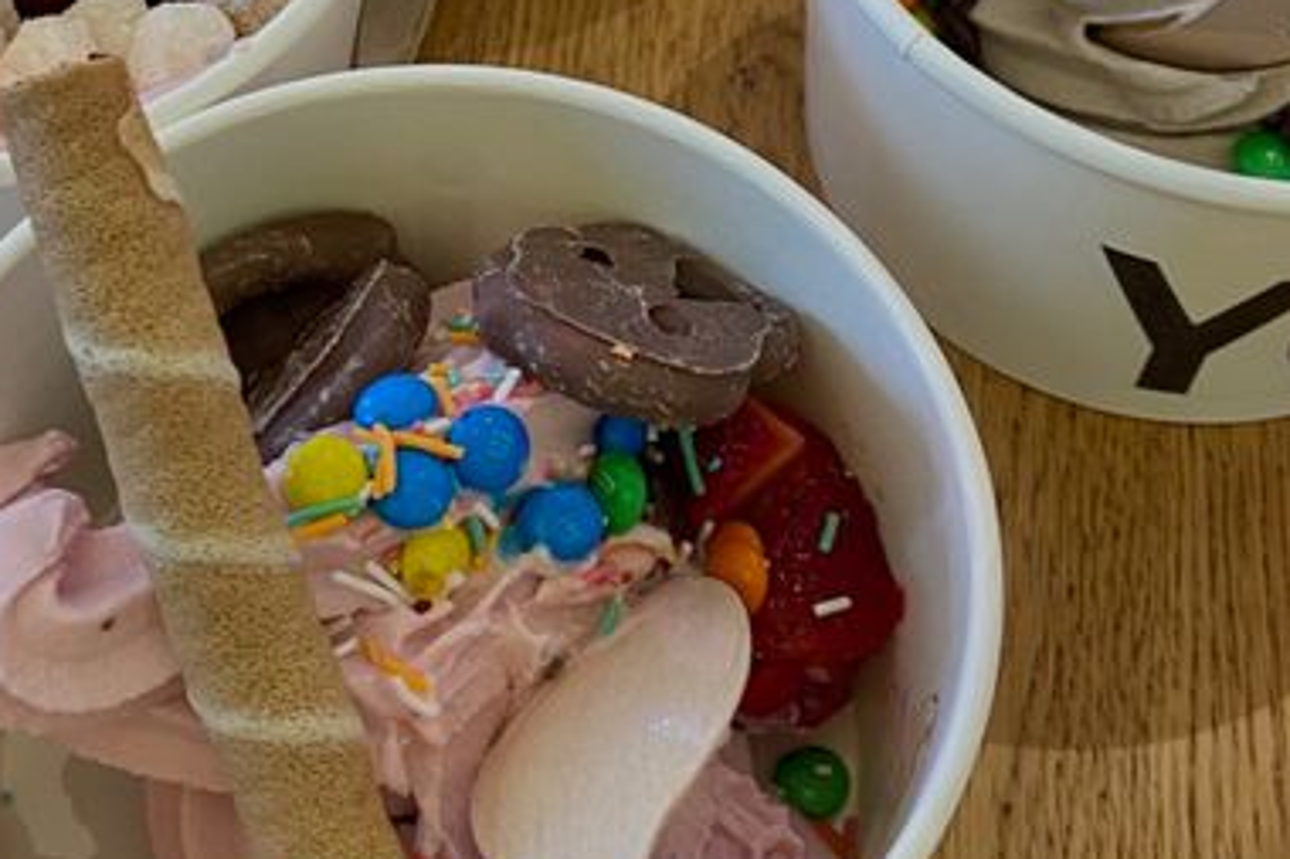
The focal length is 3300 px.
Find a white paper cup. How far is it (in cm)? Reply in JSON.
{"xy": [83, 823], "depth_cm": 36.1}
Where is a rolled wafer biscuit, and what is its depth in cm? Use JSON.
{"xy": [232, 578], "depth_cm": 32.5}
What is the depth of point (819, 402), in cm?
37.2
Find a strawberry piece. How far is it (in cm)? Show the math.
Location: (823, 568)
Edges: (813, 426), (830, 670)
Size in pixels = sqrt((830 - 813)^2 + (670 - 426)^2) = 245 px
Real size: about 2.7 cm
Depth = focal length * real size / size in pixels = 3300 * 2.7 / 245 = 36.4 cm
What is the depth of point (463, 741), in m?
0.344
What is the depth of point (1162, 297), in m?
0.379
